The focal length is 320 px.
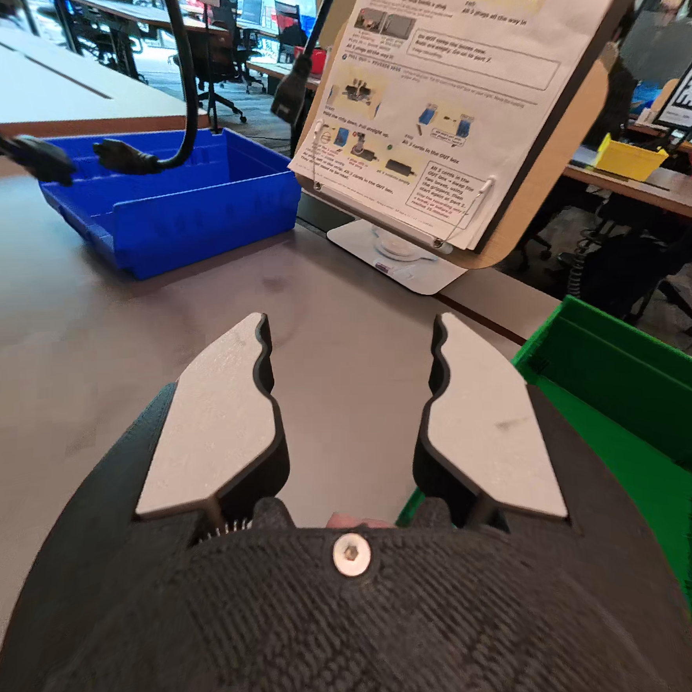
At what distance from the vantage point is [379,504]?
262 millimetres

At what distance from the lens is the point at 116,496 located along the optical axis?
6.4cm

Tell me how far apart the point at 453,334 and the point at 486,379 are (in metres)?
0.024

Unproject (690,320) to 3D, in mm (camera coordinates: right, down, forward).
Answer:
(2196, -168, 1961)

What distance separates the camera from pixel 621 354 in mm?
325

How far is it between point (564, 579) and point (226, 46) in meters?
4.157

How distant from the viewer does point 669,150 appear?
197.6 centimetres

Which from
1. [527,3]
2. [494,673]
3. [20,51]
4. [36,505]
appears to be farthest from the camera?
[20,51]

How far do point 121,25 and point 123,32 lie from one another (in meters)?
0.065

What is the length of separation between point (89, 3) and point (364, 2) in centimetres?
375.9

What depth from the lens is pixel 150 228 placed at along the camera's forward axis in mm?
363

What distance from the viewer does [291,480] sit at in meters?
0.266

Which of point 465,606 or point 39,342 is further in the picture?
point 39,342

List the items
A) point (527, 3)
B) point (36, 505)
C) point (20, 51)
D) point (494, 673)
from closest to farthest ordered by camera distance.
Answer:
point (494, 673) → point (36, 505) → point (527, 3) → point (20, 51)

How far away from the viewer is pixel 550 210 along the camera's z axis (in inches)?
64.62

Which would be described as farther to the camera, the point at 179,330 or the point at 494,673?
the point at 179,330

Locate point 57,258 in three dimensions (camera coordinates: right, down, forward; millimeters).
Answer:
(-363, -112, 405)

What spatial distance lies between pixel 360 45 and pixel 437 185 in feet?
0.707

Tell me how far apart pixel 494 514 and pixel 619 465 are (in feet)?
1.211

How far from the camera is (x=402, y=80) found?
0.379 m

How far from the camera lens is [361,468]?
0.281m

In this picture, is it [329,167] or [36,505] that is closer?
[36,505]

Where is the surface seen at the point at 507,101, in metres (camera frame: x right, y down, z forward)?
(0.179, -0.270, 0.335)
